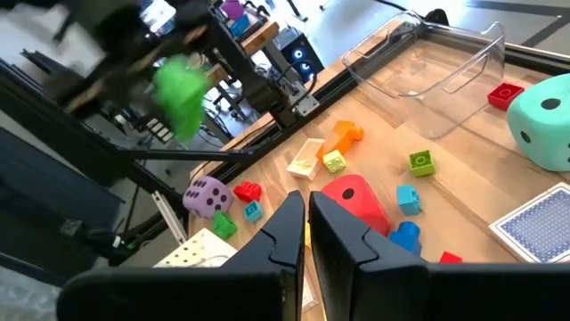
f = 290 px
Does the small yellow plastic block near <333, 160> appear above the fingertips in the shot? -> Yes.
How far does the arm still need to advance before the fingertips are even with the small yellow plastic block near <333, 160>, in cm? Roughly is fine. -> Moving straight along its axis, the tool tip reaches the level of the small yellow plastic block near <333, 160> after 41 cm.
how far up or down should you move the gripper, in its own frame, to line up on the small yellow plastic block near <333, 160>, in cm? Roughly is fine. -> The up/down move of the end effector in its own frame that lines it up with the small yellow plastic block near <333, 160> is 13 cm down.
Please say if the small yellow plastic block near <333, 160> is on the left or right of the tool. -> In the photo, the small yellow plastic block near <333, 160> is found to the right of the gripper.
